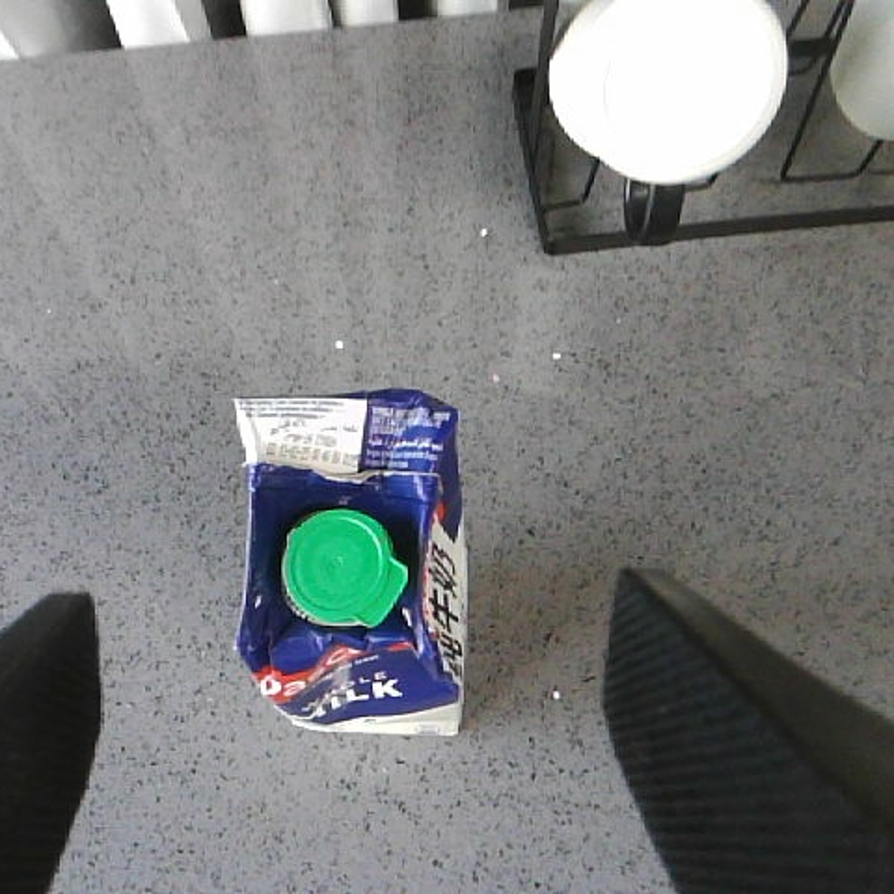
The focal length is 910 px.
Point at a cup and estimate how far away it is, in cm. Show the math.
Location: (665, 88)
Edge pixels: (559, 121), (770, 121)
Size in the image = 770 − 559 = 211 px
Physical size ≈ 9.1 cm
Depth = focal length × physical size ÷ size in the image = 910 × 9.1 ÷ 211 = 39.2 cm
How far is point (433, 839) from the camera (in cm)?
39.3
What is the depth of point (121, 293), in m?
0.52
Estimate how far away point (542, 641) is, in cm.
42.8
